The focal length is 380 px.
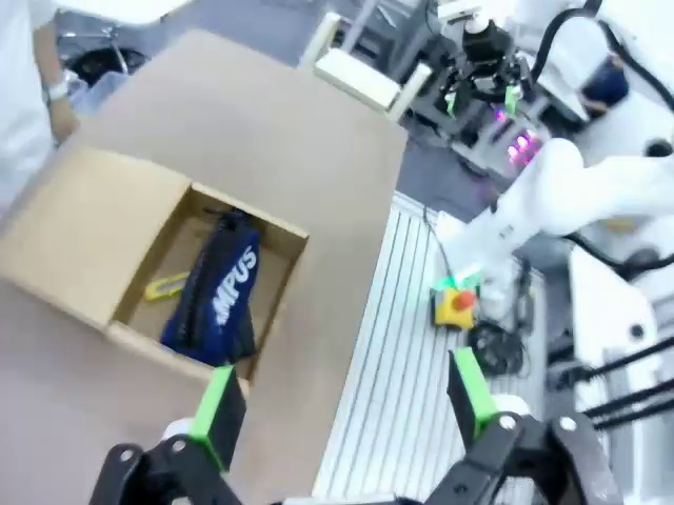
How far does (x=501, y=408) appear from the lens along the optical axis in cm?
10.2

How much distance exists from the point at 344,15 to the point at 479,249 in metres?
2.934

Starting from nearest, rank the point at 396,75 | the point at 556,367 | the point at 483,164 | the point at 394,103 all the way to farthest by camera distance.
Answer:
the point at 556,367 < the point at 394,103 < the point at 396,75 < the point at 483,164

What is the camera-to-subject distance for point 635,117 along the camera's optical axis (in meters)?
2.236

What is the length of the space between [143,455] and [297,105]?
2.570 feet

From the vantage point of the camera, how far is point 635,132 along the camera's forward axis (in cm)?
226.8

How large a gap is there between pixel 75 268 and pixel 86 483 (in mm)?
266

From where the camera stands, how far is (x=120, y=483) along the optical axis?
0.076m

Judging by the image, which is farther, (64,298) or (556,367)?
(556,367)

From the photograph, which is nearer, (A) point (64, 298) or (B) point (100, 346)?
(A) point (64, 298)

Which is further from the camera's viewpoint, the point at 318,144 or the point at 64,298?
the point at 318,144

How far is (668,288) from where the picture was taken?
1.677 m

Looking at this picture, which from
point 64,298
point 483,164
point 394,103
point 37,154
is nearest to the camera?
point 64,298

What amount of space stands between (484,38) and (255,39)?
2.185 meters

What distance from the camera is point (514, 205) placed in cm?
72.7

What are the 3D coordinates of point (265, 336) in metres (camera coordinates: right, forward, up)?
(-0.090, 0.463, -0.097)

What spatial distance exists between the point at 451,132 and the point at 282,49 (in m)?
1.257

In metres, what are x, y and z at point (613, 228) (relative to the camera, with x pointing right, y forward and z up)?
(1.780, 2.020, 0.192)

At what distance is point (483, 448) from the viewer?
8.5 centimetres

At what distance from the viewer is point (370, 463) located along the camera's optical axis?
62.8 centimetres

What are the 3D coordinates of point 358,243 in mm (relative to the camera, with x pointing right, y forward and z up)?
(36, 671, 26)

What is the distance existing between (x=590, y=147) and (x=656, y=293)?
148.1 cm

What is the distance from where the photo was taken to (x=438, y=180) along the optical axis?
2268mm
